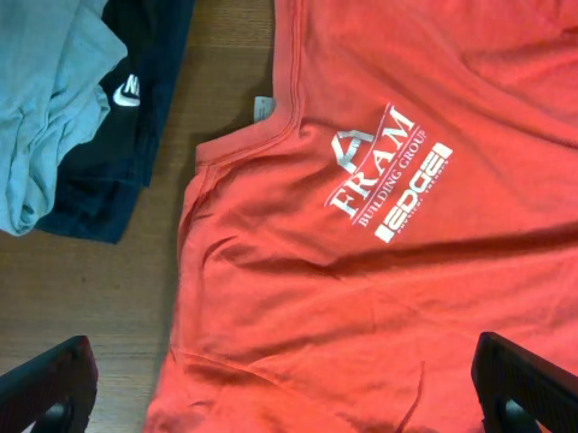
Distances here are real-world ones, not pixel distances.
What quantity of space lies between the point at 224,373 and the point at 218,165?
6.92 inches

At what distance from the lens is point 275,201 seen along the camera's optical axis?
12.91 inches

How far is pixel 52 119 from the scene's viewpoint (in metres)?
0.257

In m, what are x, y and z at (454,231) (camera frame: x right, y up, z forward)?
(0.141, -0.013, 0.334)

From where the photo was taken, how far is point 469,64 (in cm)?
32.8

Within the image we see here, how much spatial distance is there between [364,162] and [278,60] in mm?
111

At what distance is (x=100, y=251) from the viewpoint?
0.329 m

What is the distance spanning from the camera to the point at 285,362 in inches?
13.11

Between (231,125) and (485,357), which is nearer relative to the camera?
(485,357)

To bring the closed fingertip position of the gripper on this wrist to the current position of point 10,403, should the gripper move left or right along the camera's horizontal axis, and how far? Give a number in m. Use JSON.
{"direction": "left", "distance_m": 0.047}

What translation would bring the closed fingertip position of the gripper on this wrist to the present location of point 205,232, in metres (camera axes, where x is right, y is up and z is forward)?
(-0.068, 0.020, 0.230)

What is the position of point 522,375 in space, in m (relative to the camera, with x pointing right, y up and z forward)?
(0.046, -0.032, 0.077)

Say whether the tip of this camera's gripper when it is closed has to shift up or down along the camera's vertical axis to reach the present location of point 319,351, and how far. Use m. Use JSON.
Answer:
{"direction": "down", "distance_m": 0.082}

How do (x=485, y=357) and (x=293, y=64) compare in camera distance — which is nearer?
(x=485, y=357)

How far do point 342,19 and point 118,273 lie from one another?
11.20 inches

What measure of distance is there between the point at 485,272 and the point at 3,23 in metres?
0.396

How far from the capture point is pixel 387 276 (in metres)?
0.333

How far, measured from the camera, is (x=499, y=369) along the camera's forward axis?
85mm

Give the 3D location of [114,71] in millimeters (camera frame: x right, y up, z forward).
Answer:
(-125, 104, 278)

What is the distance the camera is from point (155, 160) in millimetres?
328

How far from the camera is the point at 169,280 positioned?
331mm

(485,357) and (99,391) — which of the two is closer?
(485,357)

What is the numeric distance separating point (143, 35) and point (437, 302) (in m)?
0.316

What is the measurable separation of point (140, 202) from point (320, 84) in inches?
7.13

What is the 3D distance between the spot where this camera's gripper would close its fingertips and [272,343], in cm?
24.9
